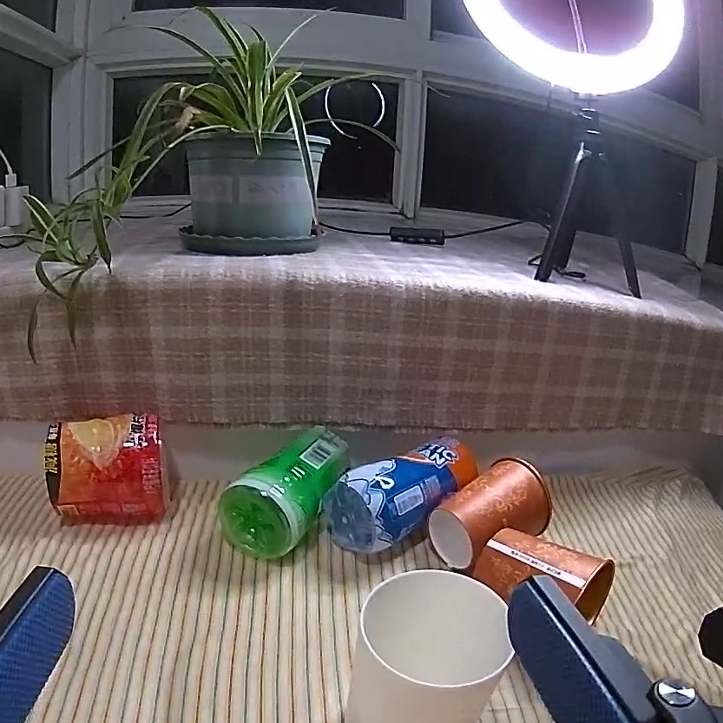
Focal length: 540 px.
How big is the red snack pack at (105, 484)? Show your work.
True size ~ 8.5 cm
Endpoints: (98, 419), (110, 522)
Size in the image = sqrt((110 - 98)**2 + (522 - 419)**2) = 104 px
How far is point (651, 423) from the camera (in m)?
0.482
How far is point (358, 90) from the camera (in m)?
1.023
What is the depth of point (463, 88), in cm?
97.8
